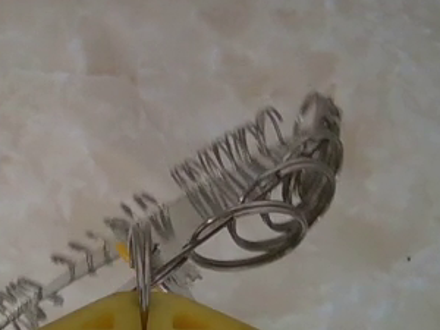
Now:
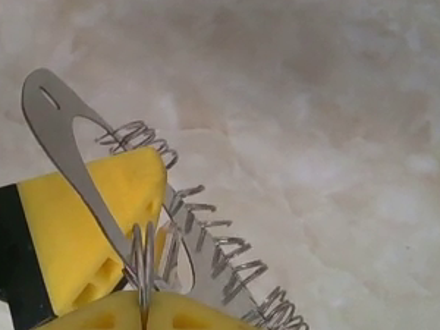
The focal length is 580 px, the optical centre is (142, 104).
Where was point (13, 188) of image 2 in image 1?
moved
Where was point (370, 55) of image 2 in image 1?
[286, 12]
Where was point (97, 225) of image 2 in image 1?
moved
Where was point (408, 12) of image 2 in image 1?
out of view
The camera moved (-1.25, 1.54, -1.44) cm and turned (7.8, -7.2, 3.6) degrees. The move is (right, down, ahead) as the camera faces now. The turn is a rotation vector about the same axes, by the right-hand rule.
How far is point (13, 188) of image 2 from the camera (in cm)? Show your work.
Same point in image 1: it moved, so can't triangulate
Depth ~ 22.3 cm
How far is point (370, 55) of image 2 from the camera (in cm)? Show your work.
Same point in image 1: (286, 12)
Lens distortion: small
With the camera's turn undone = (286, 12) rotated by (-7.8, 7.2, -3.6) degrees = (360, 78)
Disparity in y = 78 - 55 = 23 px
Pixels from centre = 78 - 104 = -26 px
Depth = (focal length * move down - pixels from centre * move ahead) / disparity = (580 * 1.54 - (-26) * (-1.44)) / 23 = (893.2 - 37.44) / 23 = 855.76 / 23 = 37.2 cm
